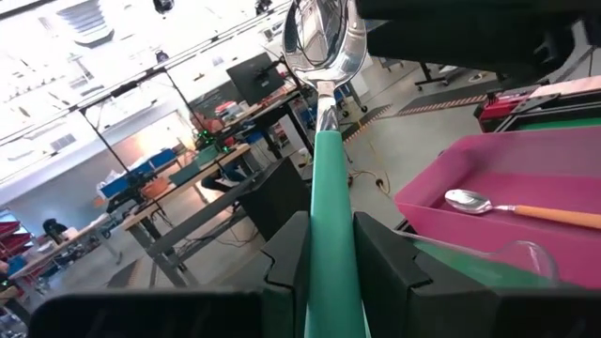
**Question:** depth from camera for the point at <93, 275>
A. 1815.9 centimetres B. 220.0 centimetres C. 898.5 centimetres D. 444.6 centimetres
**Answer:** D

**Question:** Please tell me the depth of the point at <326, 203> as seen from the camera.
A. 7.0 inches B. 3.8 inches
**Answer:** B

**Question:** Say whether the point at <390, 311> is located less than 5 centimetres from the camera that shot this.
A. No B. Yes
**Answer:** A

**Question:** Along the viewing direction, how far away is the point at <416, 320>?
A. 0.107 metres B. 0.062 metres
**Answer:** B

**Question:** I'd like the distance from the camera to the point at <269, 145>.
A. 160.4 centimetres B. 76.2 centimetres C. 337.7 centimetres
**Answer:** C

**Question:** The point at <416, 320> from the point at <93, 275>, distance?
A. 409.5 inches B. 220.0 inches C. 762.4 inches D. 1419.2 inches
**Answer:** B

